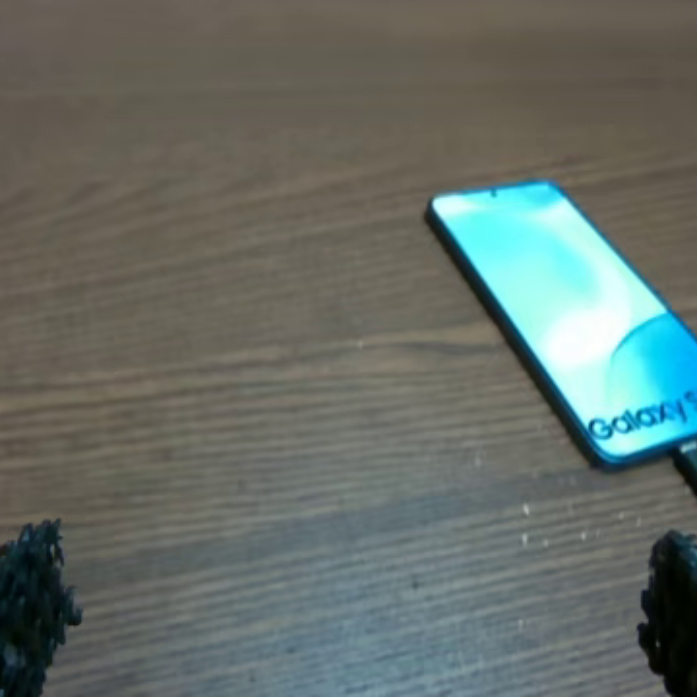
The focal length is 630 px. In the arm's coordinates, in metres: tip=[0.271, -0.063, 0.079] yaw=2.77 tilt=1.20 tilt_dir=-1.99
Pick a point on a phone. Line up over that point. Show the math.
Phone: pixel (643, 395)
Going straight down, the gripper lands: below the picture
Gap right in the picture ≈ 0.116 m
Gap up in the picture ≈ 0.108 m
Picture right, in the arm's axes = (cos(yaw), sin(yaw)) = (cos(2.77), sin(2.77)) = (-0.932, 0.363)
Picture up, in the arm's axes = (-sin(yaw), cos(yaw)) = (-0.363, -0.932)
Move = gap right * picture right + gap up * picture up = 0.116 * (-0.932, 0.363) + 0.108 * (-0.363, -0.932) = (-0.147, -0.059) m
Target = tip + move = (0.271, -0.063) + (-0.147, -0.059) = (0.124, -0.122) m
Length of the move = sqrt((-0.147)^2 + (-0.059)^2) = 0.158 m
Lined up before the move (within 0.02 m)? 0.158 >= 0.02, so no
